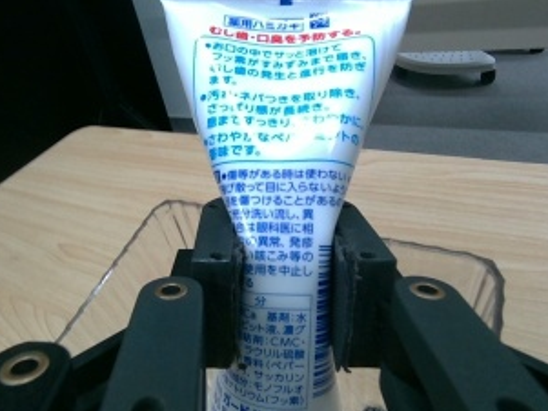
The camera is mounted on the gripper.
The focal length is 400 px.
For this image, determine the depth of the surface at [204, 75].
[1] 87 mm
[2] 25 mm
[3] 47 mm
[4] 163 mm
1
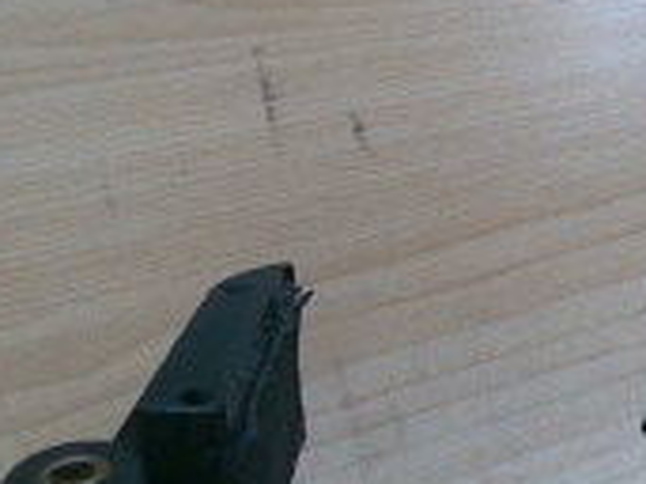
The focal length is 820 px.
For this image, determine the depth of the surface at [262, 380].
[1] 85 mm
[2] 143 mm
1
